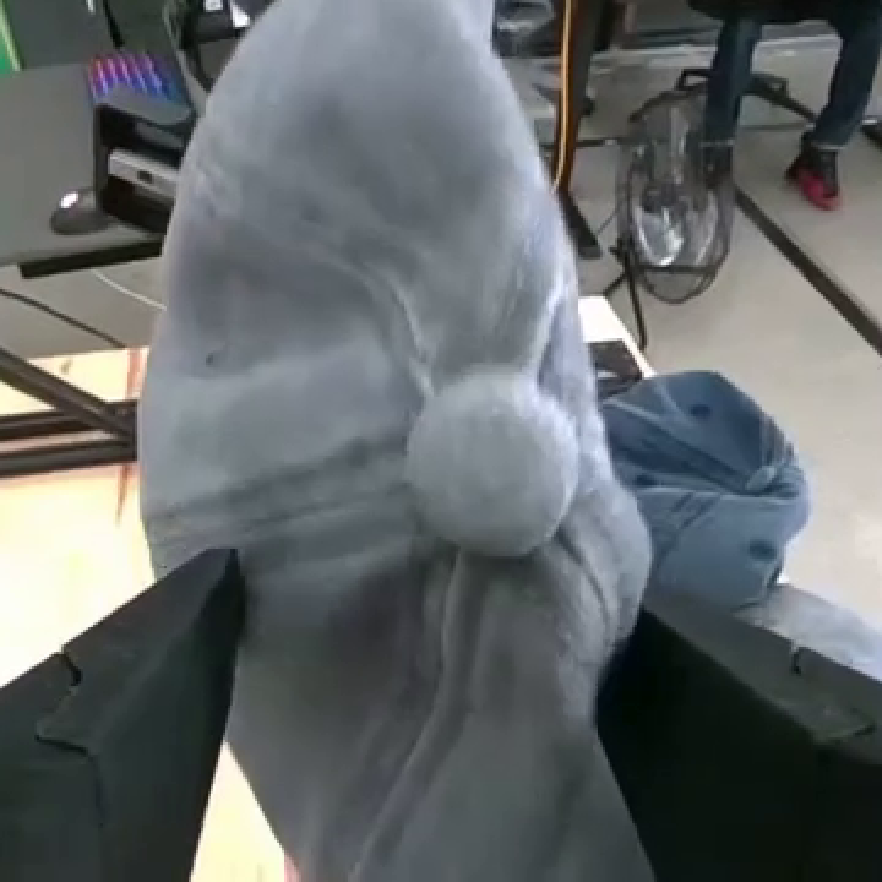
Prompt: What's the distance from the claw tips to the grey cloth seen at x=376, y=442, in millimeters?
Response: 24

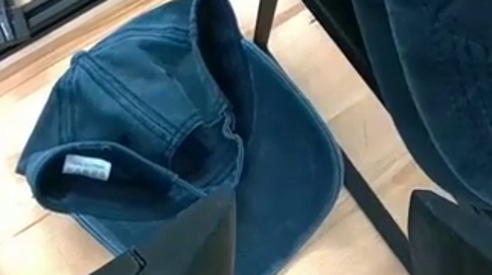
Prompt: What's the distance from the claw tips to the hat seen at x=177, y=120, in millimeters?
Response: 252

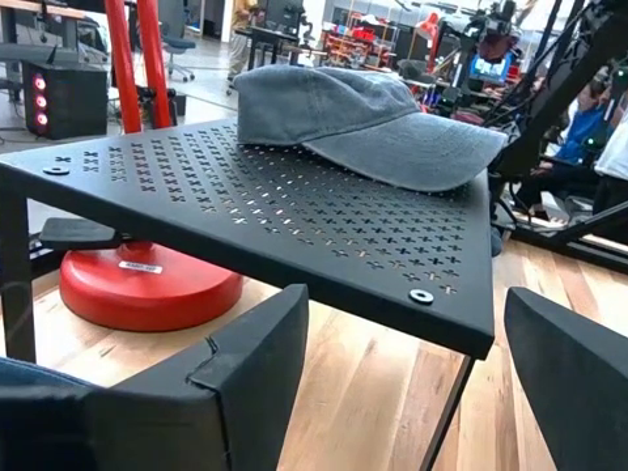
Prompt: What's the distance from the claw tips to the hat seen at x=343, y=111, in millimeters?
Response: 226

